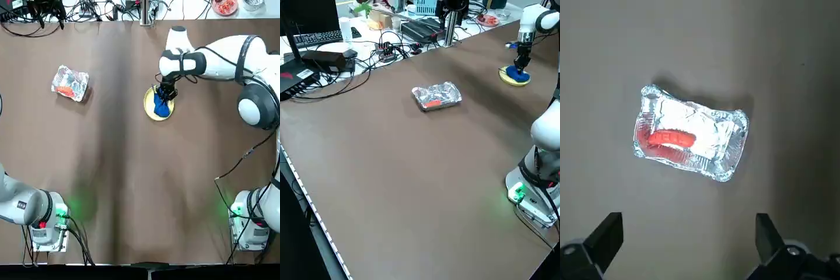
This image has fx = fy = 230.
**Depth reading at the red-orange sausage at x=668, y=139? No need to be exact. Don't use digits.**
fifty centimetres

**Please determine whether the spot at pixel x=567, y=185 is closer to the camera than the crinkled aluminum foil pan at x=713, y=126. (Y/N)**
N

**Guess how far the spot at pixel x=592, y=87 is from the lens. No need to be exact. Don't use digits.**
fifty centimetres

